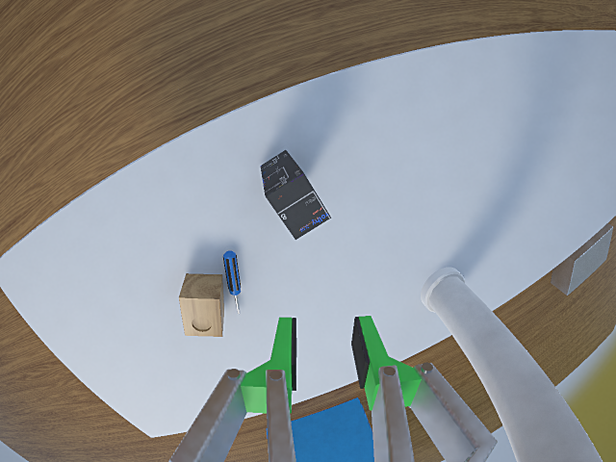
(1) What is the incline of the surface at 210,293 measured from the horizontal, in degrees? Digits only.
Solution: 90
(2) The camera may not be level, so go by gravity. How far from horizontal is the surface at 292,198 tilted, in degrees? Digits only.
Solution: 0
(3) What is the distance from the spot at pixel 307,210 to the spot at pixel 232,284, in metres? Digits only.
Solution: 0.207
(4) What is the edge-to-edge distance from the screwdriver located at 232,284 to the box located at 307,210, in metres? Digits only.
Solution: 0.100
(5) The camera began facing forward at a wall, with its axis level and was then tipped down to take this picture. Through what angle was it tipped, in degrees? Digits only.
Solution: 64
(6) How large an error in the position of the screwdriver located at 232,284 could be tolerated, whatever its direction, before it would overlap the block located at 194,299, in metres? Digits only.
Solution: 0.006
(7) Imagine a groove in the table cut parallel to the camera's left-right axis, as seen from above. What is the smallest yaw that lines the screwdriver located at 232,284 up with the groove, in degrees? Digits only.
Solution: 90
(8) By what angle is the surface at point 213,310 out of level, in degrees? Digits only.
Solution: 0
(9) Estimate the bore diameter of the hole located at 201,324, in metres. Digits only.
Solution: 0.028
